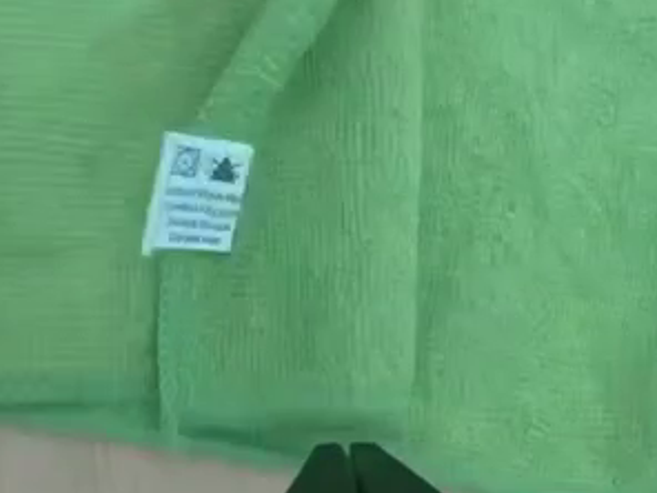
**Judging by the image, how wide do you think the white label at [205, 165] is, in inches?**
0.7 inches

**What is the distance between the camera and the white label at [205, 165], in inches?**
5.5 inches

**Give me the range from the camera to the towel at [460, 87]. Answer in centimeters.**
15.6 centimeters

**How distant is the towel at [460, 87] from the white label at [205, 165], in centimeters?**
6.0 centimeters

